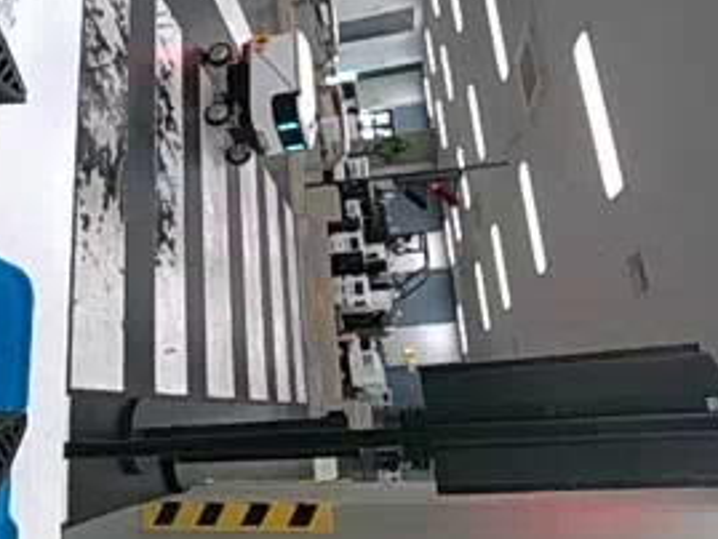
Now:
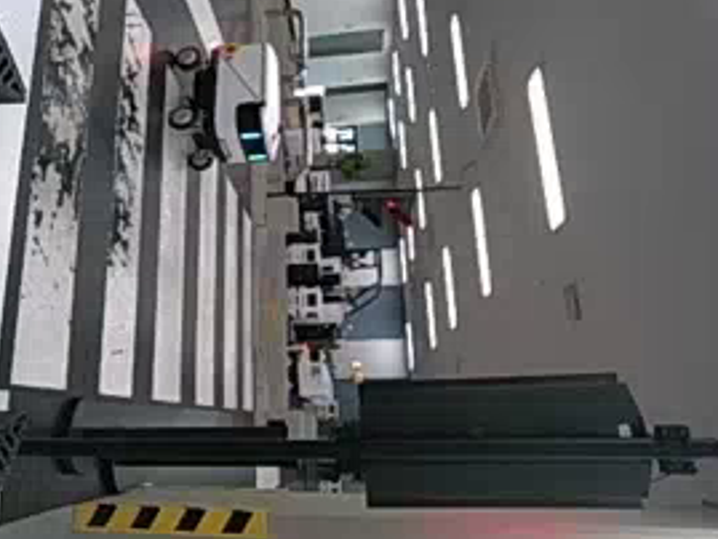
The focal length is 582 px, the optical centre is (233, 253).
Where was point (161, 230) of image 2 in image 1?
[205, 227]
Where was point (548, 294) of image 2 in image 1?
[609, 267]
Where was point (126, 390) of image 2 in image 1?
[182, 388]
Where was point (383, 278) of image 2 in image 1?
[430, 262]
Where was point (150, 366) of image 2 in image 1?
[204, 363]
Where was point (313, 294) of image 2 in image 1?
[360, 282]
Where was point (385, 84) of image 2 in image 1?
[419, 63]
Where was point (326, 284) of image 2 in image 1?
[373, 271]
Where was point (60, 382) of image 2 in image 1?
[117, 384]
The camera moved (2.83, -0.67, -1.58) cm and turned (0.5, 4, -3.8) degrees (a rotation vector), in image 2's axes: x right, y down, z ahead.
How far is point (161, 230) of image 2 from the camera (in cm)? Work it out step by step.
In image 1: (205, 227)
Lens distortion: small
Without the rotation = (205, 227) rotated by (-0.5, -4, 3.8) degrees = (166, 229)
Parallax in x = 166 − 161 = 5 px, too small to triangulate
Depth by eye ≈ 368.0 cm
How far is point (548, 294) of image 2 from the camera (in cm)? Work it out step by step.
In image 1: (609, 267)
Lens distortion: small
Without the rotation = (609, 267) rotated by (-0.5, -4, 3.8) degrees = (552, 294)
Parallax in x = 552 − 548 = 4 px, too small to triangulate
Depth by eye ≈ 459.4 cm
